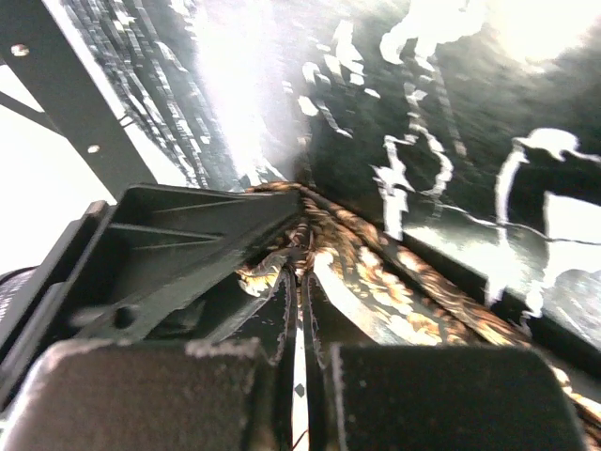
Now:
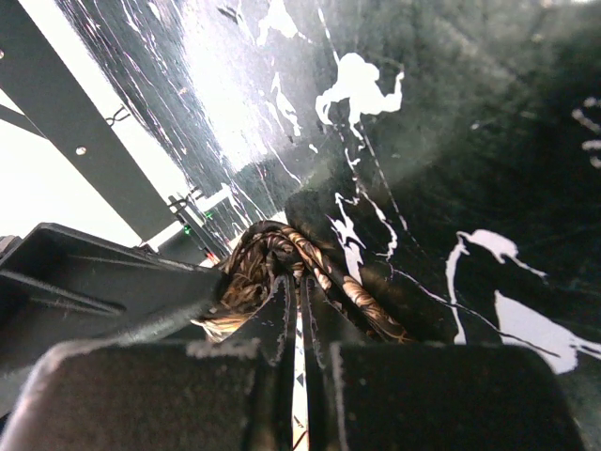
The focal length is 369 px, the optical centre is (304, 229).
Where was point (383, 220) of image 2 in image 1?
[439, 152]
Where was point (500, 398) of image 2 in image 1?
on the gripper
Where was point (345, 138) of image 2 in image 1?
[413, 74]
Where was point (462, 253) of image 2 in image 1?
[522, 163]
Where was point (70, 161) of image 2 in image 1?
[84, 158]
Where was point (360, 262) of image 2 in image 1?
[404, 210]
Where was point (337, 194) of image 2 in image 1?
[387, 137]
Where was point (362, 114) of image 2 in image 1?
[438, 44]
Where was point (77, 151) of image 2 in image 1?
[90, 150]
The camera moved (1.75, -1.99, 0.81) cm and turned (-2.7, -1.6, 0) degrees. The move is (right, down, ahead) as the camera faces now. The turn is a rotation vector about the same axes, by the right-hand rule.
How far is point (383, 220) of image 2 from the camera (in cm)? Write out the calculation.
In image 1: (439, 152)
Lens distortion: small
Corrected for the turn = (439, 152) rotated by (2.7, 1.6, 0) degrees = (452, 133)
Parallax in y = 133 - 220 = -87 px
Pixels from centre = 133 - 229 = -96 px
Depth = (focal length * move down - pixels from centre * move ahead) / parallax = (369 * (-1.99) - (-96) * 0.81) / (-87) = (-734.31 - (-77.76)) / (-87) = -656.55 / (-87) = 7.5 cm
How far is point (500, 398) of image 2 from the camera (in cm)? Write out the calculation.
In image 1: it moves with the camera, so can't triangulate
Depth by eye: about 3.1 cm
